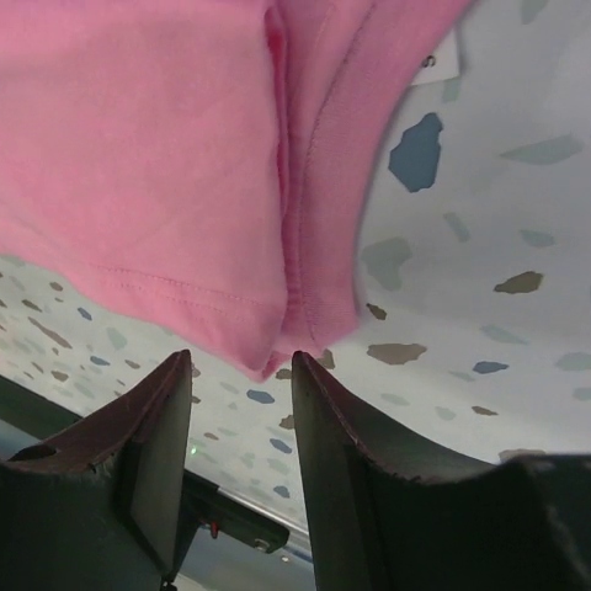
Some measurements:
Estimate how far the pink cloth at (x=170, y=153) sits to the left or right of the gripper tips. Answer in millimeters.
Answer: 19 mm left, more or less.
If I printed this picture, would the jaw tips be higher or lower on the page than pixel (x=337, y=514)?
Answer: The jaw tips are higher in the picture.
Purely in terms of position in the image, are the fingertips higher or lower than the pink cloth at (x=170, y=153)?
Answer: The fingertips are lower in the image.
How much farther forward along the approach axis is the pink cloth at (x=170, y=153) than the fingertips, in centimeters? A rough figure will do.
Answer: Estimated 3 cm.
